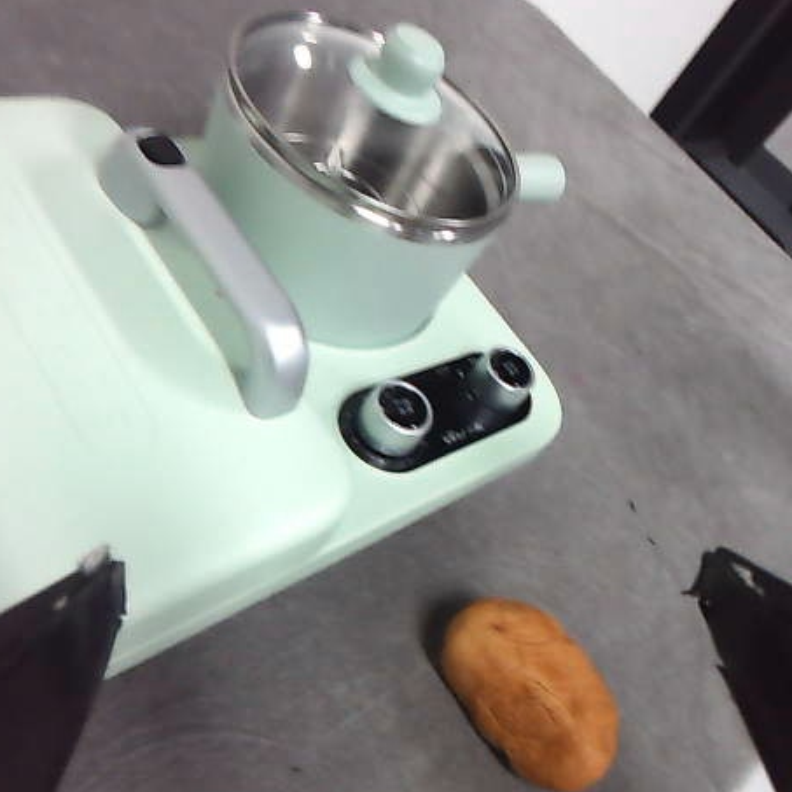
Q: Along the image's horizontal, which way should someone push the lid knob seen at (397, 79) to move it toward the chrome handle seen at (145, 175), right or left?
A: Left.
Q: Which image direction, right or left, takes a centred tool away from the chrome handle seen at (145, 175)?
A: Right.
